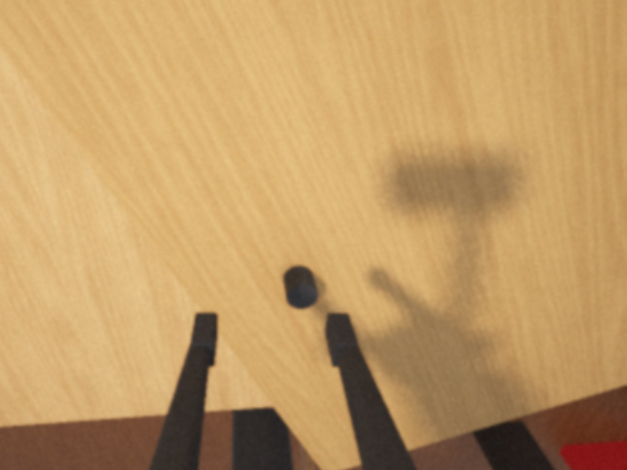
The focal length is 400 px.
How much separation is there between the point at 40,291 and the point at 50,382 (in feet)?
0.34

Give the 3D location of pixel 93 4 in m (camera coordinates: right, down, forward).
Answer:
(-0.115, -0.120, 0.195)

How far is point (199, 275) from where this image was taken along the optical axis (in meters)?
0.29

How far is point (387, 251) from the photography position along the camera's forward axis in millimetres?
306

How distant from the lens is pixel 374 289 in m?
0.32

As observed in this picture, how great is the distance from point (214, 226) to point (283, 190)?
0.178ft

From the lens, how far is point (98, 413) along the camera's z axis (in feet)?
1.15

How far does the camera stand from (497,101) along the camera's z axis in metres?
0.26

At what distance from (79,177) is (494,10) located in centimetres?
25.9

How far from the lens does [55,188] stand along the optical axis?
239mm

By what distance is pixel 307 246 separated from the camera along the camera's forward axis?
0.29 meters

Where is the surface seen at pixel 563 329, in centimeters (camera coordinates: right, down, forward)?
(20.5, 8.0, 37.7)

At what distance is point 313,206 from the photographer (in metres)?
0.28

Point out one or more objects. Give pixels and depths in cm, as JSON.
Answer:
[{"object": "cap", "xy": [300, 287], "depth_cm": 28.2}]

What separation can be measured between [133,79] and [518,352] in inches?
14.81
